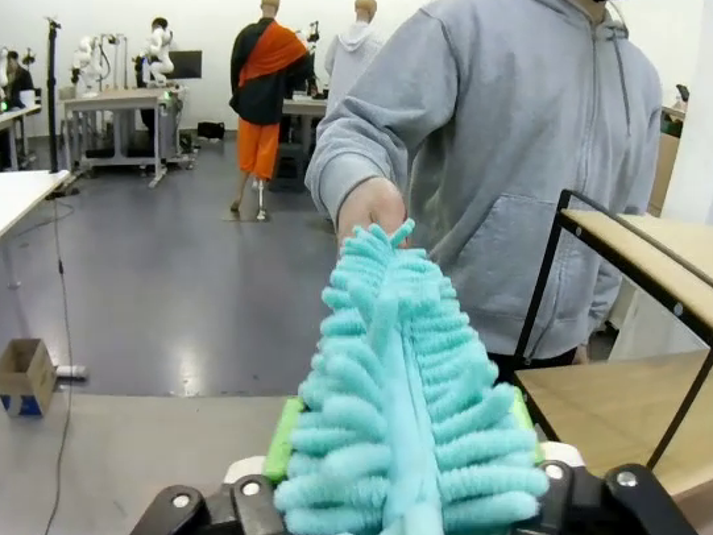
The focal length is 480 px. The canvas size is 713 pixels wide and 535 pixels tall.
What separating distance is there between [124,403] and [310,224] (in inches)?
82.84

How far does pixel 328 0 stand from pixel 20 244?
4.489m

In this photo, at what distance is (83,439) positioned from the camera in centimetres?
149.7

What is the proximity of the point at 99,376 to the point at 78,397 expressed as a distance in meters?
0.172

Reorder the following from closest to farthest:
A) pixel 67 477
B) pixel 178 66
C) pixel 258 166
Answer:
1. pixel 67 477
2. pixel 258 166
3. pixel 178 66

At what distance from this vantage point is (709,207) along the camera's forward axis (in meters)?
1.567

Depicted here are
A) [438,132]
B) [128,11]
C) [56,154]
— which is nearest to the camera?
[438,132]

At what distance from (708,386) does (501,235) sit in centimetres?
36.2

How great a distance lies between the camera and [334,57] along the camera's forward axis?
2.963 m

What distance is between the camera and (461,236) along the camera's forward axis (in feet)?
2.296

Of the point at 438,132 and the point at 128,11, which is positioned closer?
the point at 438,132

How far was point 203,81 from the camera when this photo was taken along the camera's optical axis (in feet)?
17.962

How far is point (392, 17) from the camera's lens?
553.2cm

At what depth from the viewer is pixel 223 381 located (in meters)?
1.940

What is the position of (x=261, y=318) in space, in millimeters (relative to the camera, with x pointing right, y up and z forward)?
(-488, -260, 2414)

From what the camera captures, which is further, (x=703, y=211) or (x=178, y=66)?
(x=178, y=66)

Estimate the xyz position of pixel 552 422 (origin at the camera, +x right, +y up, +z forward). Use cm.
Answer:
(18.2, -14.4, 40.3)

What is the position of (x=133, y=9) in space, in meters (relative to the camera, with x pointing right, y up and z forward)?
(-2.763, 3.180, 4.854)

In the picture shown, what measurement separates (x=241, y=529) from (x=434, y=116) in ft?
1.913

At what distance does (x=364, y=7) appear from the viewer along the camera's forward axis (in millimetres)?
2808

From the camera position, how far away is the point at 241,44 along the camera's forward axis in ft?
9.777

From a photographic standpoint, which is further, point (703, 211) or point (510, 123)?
point (703, 211)

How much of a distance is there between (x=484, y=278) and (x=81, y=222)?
11.440 feet
